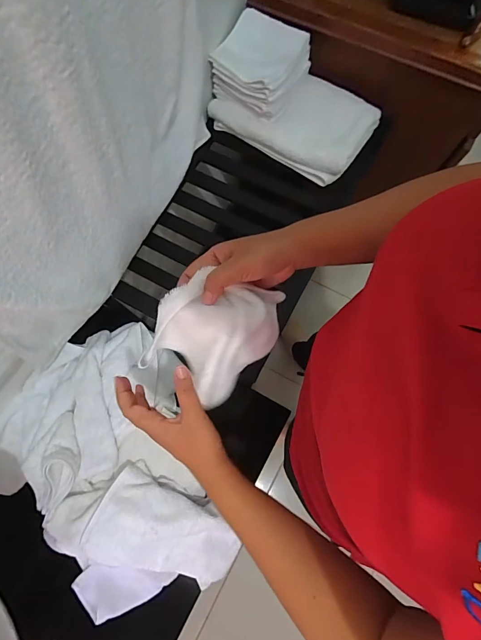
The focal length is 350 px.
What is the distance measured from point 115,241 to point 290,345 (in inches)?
33.67

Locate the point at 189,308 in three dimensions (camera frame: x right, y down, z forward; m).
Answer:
(-0.055, -0.011, 0.365)

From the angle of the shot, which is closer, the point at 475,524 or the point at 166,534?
the point at 475,524

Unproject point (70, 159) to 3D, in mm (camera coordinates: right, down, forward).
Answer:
(-226, -210, 452)

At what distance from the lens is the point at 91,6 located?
390mm

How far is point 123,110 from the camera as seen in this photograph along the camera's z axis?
50.8 centimetres

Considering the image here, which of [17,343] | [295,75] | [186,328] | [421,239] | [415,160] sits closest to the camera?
[421,239]

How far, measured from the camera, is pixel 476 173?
378mm

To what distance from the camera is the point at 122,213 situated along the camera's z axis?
0.62 m

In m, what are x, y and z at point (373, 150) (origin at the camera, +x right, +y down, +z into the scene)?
(0.316, -0.406, 0.895)

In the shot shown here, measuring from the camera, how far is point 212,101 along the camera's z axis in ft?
2.74

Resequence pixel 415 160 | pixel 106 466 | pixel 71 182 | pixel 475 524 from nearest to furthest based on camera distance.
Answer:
pixel 475 524 → pixel 71 182 → pixel 106 466 → pixel 415 160

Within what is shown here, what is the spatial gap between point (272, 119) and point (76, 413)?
2.406 ft

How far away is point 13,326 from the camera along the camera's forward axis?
0.50 metres

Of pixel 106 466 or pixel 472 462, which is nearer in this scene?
pixel 472 462

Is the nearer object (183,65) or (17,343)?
(17,343)

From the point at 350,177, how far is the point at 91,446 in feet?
2.83

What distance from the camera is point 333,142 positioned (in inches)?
31.20

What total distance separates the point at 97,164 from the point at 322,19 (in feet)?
2.02

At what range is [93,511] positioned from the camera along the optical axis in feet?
1.79

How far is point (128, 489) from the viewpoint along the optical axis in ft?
1.83

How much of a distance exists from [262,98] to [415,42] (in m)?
0.31

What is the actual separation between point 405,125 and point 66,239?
79.7 cm
